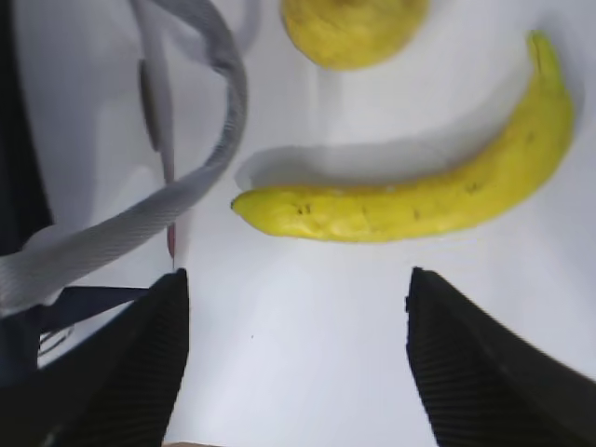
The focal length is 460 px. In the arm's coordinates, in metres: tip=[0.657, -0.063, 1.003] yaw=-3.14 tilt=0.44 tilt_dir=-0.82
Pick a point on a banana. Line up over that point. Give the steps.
Banana: pixel (410, 201)
Where the gripper would land: (371, 220)
Offset right in the picture ≈ 0.022 m
Offset up in the picture ≈ 0.011 m
Picture right, in the arm's axes = (cos(yaw), sin(yaw)) = (cos(-3.14), sin(-3.14)) = (-1.000, -0.002)
Picture up, in the arm's axes = (-sin(yaw), cos(yaw)) = (0.002, -1.000)
Move = offset right * picture right + offset up * picture up = 0.022 * (-1.000, -0.002) + 0.011 * (0.002, -1.000) = (-0.022, -0.011) m
New position = tip + move = (0.657, -0.063) + (-0.022, -0.011) = (0.635, -0.074) m
Distance to move = sqrt((-0.022)^2 + (-0.011)^2) = 0.025 m
Lined up to begin with (within 0.02 m)? 0.025 >= 0.02, so no
